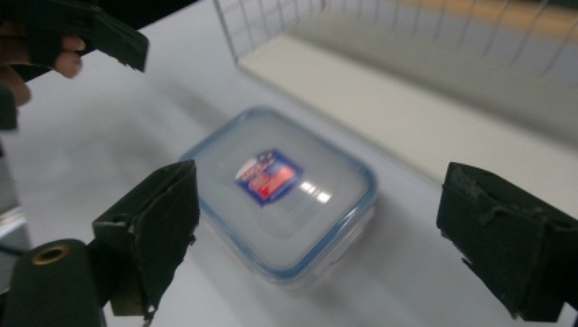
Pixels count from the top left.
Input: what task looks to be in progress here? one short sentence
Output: The gripper seems to be reaching to pick up a clear lidded container.
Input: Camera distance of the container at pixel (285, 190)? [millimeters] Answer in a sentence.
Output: The container at pixel (285, 190) sits about 180 millimetres away.
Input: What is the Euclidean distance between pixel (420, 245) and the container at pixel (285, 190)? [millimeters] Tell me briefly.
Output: Roughly 99 millimetres in a straight line.
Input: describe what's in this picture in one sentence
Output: A clear food container with a blue-edged lid and a red and blue label sits on a white surface between dark gripper jaws, with a wire basket behind it and part of a hand at the upper left.
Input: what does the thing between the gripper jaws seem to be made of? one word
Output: Plastic
